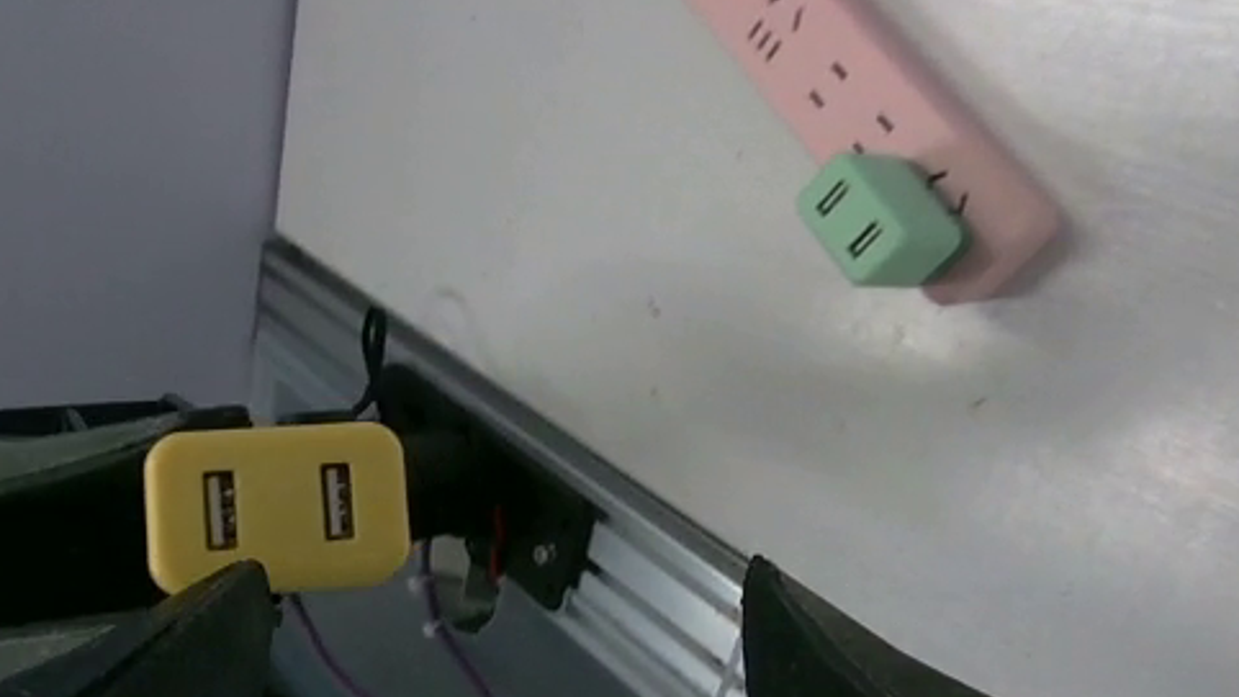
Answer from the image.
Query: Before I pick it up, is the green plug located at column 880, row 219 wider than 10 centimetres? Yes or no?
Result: No
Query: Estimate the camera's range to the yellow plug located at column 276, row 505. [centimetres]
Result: Roughly 15.8 centimetres
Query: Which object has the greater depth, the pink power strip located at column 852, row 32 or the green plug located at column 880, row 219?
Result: The pink power strip
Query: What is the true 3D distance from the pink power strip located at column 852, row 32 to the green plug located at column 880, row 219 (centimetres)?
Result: Roughly 9.2 centimetres
